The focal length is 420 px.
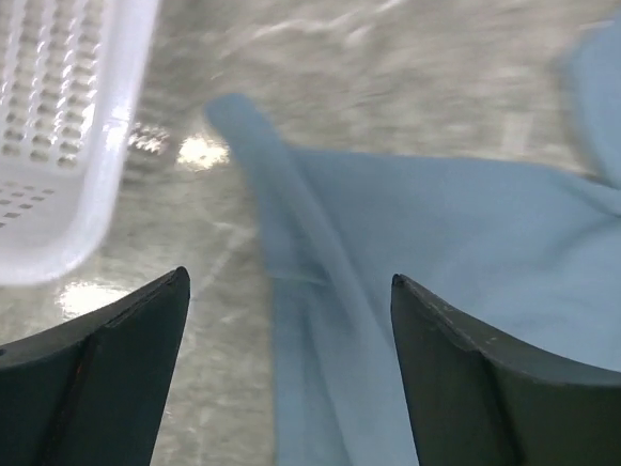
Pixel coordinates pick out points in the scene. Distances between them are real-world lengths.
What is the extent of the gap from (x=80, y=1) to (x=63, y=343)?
246 mm

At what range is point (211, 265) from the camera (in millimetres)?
290

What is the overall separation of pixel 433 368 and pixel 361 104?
232 millimetres

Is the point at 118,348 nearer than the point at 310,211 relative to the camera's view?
Yes

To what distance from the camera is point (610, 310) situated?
1.198ft

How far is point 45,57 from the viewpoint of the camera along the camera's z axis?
0.25 meters

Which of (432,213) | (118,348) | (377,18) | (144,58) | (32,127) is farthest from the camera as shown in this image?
(432,213)

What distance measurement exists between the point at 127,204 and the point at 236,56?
12.2 cm

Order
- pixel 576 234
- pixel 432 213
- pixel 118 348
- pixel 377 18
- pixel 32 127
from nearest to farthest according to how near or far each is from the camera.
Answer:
pixel 118 348 < pixel 32 127 < pixel 377 18 < pixel 432 213 < pixel 576 234

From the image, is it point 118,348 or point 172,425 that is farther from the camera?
point 172,425

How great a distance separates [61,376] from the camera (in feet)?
0.24

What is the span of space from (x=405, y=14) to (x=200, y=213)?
201 mm

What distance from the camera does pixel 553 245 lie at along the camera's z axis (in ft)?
1.13

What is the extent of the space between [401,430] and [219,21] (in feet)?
1.09

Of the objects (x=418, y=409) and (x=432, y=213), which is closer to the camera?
(x=418, y=409)

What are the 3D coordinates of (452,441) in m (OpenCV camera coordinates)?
(0.030, 0.044, 0.088)

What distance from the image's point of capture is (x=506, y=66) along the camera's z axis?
1.033ft

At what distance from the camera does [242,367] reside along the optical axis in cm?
30.5

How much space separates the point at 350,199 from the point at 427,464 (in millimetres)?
216

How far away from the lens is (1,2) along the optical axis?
0.24 m

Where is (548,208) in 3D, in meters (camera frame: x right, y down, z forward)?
(0.193, -0.020, 0.339)

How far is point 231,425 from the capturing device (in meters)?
0.31

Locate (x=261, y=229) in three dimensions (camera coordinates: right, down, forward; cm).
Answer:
(-3.5, -0.3, 29.4)
